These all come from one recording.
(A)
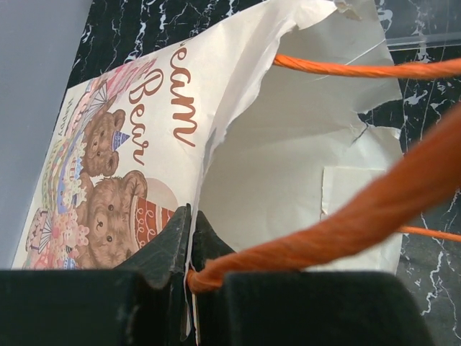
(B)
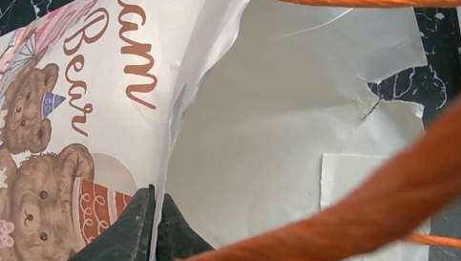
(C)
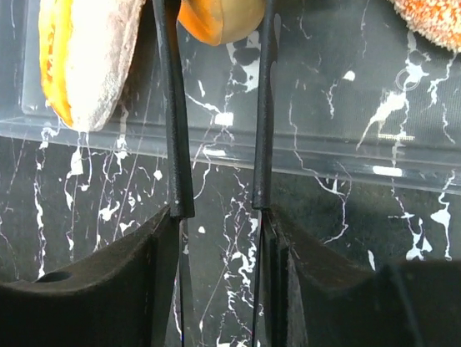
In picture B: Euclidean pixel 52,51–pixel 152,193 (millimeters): 102
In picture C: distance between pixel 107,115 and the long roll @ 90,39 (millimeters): 48
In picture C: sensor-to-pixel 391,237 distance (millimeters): 178
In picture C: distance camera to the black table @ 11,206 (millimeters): 323
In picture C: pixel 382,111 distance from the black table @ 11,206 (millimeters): 312
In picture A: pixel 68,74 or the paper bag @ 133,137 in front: paper bag @ 133,137
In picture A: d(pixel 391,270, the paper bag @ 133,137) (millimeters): 237
